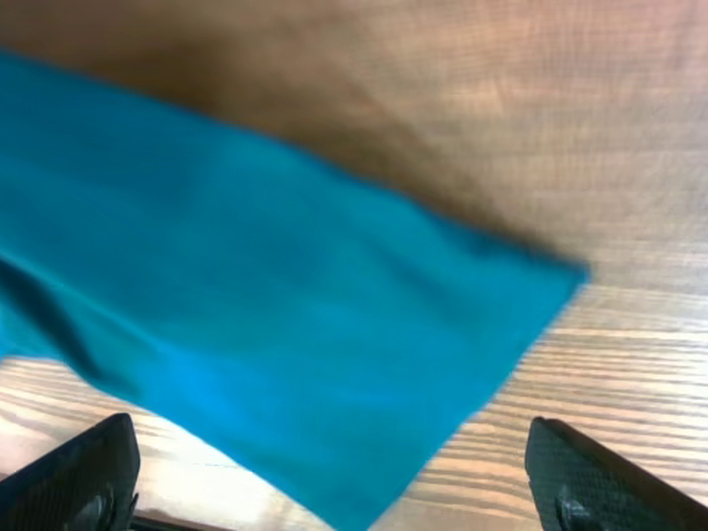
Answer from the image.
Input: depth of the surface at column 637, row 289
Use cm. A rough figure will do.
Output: Around 25 cm.
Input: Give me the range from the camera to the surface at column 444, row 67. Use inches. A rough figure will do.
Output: 9 in or so.
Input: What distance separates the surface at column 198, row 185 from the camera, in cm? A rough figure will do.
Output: I'd estimate 24 cm.
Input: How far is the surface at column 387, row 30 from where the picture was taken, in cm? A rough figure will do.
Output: About 24 cm from the camera.
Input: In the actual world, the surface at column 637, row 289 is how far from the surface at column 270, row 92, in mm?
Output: 221 mm or so.
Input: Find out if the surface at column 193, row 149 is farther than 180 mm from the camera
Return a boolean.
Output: True
